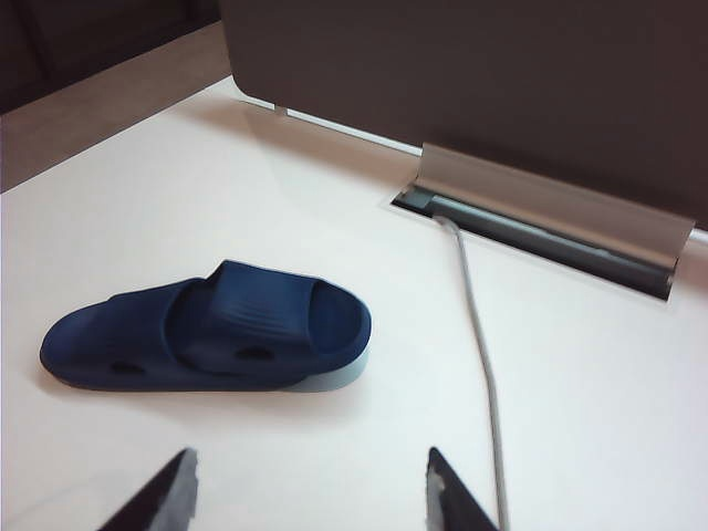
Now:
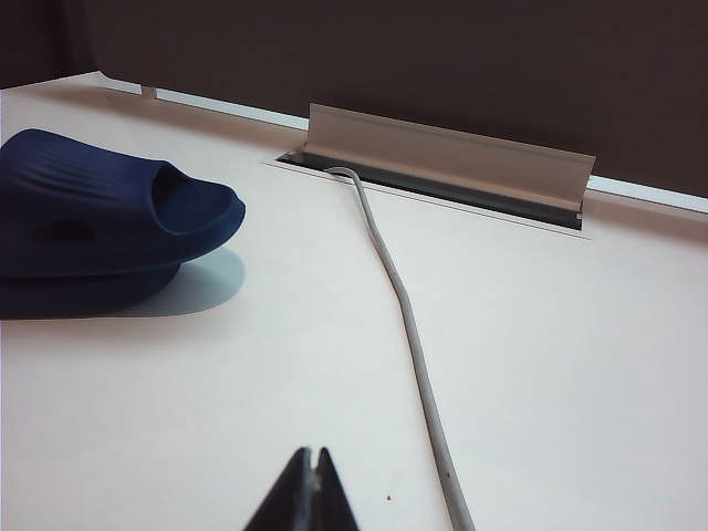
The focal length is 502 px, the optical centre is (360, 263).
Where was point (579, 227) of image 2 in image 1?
[666, 296]
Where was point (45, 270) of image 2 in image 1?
[240, 369]
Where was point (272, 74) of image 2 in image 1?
[390, 110]
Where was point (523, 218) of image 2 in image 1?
[614, 283]
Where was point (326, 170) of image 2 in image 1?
[435, 218]
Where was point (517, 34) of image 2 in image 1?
[628, 102]
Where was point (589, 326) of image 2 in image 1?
[646, 425]
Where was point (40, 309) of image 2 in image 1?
[235, 386]
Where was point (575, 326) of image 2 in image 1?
[634, 425]
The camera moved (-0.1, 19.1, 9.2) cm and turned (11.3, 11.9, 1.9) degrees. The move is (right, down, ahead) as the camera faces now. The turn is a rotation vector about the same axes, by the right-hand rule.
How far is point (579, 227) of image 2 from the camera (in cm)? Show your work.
Same point in image 1: (666, 296)
Lens distortion: small
Without the rotation = (666, 296) rotated by (-11.3, -11.9, -1.9) degrees = (546, 382)
Shift in y = 382 - 227 = 155 px
Pixels from centre = 382 - 263 = 119 px
Depth = (focal length * move down - pixels from centre * move ahead) / shift = (502 * 19.1 - 119 * 9.2) / 155 = (9588.2 - 1094.8) / 155 = 8493.4 / 155 = 54.8 cm
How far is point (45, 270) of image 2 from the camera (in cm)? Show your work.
Same point in image 1: (240, 369)
Lens distortion: small
Without the rotation = (240, 369) rotated by (-11.3, -11.9, -1.9) degrees = (115, 499)
Shift in y = 499 - 270 = 229 px
Pixels from centre = 499 - 263 = 236 px
Depth = (focal length * move down - pixels from centre * move ahead) / shift = (502 * 19.1 - 236 * 9.2) / 229 = (9588.2 - 2171.2) / 229 = 7417 / 229 = 32.4 cm
